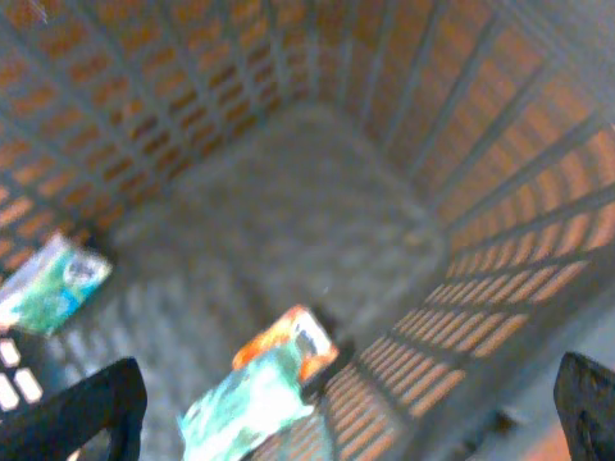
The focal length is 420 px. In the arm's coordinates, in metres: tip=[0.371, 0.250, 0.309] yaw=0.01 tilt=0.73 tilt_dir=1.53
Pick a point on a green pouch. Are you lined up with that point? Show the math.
Green pouch: pixel (254, 405)
Where the gripper would land if lowered vertically: (336, 357)
Error right in the image ≈ -0.059 m
Error up in the image ≈ -0.033 m
Image right, in the arm's axes = (cos(yaw), sin(yaw)) = (cos(0.01), sin(0.01)) = (1.000, 0.010)
Image up, in the arm's axes = (-sin(yaw), cos(yaw)) = (-0.010, 1.000)
Move = error right × image right + error up × image up = -0.059 × (1.000, 0.010) + (-0.033) × (-0.010, 1.000) = (-0.059, -0.034) m
Target = tip + move = (0.371, 0.250) + (-0.059, -0.034) = (0.312, 0.216) m
Length of the move = √((-0.059)² + (-0.034)²) = 0.068 m
Lined up (within 0.02 m)? 0.068 ≥ 0.02, so no
